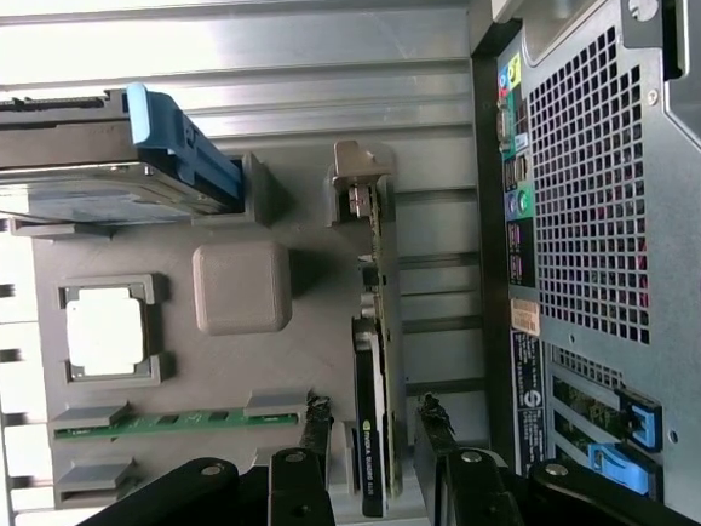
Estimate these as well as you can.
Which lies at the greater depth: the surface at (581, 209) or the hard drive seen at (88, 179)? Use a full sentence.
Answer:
Comparing the surface at (581, 209) with the hard drive seen at (88, 179), the object at greater depth is the surface at (581, 209).
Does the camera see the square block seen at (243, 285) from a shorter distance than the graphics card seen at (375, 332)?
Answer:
yes
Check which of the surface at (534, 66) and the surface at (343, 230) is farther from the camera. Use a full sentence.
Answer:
When the surface at (534, 66) and the surface at (343, 230) are compared by camera distance, the farther is the surface at (343, 230).
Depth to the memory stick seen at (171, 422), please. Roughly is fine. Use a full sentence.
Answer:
The memory stick seen at (171, 422) sits 27cm from the camera.
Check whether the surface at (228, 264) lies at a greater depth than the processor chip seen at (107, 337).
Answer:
no
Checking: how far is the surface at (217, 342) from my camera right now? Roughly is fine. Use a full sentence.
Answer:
From where the picture was taken, the surface at (217, 342) is about 29cm away.
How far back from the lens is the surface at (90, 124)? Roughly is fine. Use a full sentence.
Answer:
In camera coordinates, the surface at (90, 124) has a depth of 14cm.
